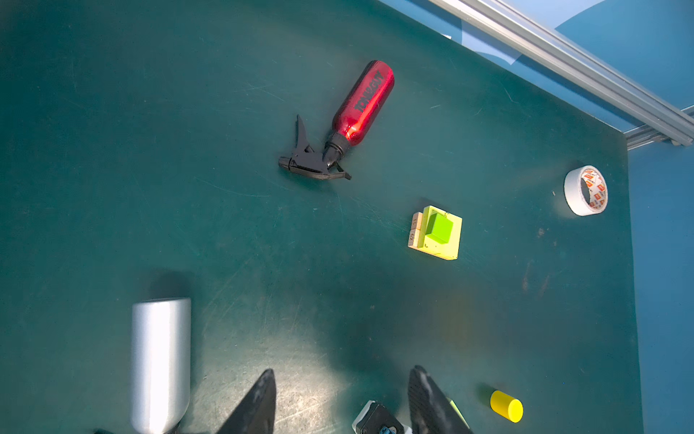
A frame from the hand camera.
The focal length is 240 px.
For the lime-green cube located at (439,228) to stay on its side of the gripper but get farther away, must it move right or left in the camera's view? Answer: right
Suppose the lens faces south horizontally: is the yellow cylinder located at (507,405) more to the east or west of the image centre? Answer: west
